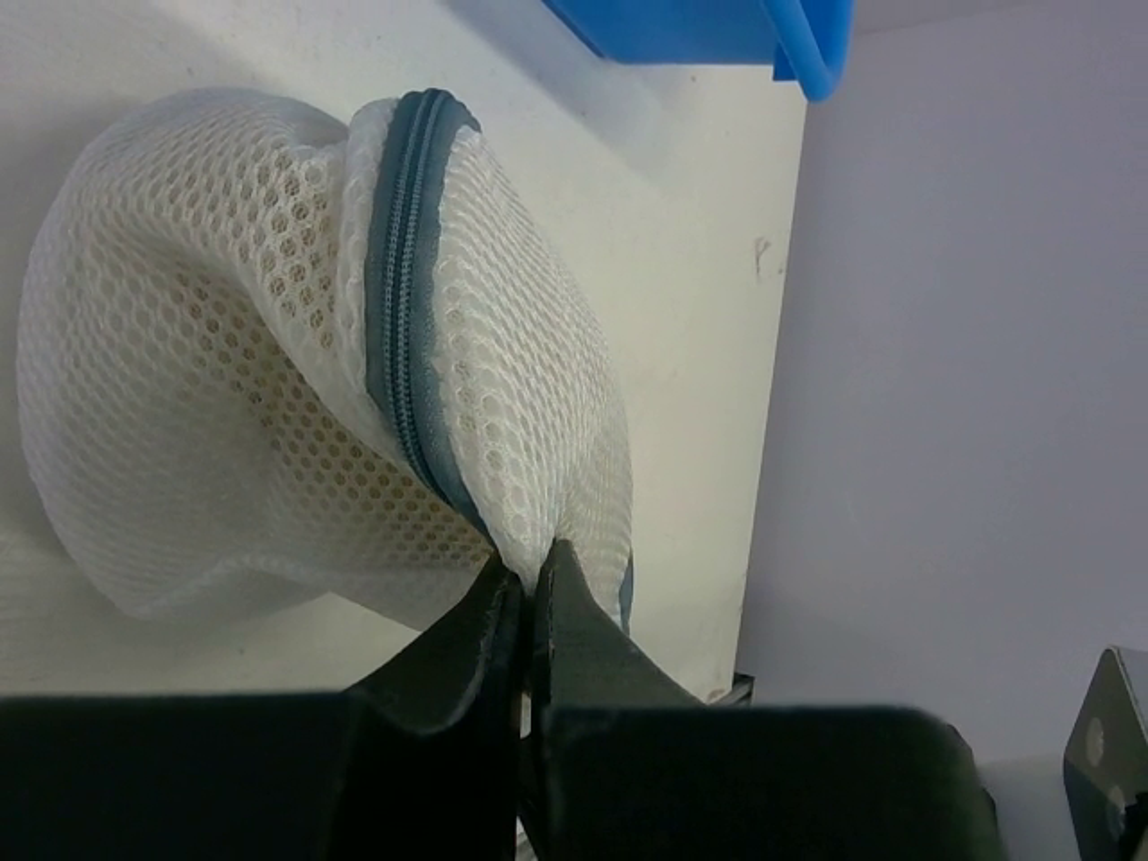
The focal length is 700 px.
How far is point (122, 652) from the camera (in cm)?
20.9
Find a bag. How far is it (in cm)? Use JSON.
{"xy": [313, 363], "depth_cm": 12.7}
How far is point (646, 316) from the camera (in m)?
0.477
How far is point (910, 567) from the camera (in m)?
0.705
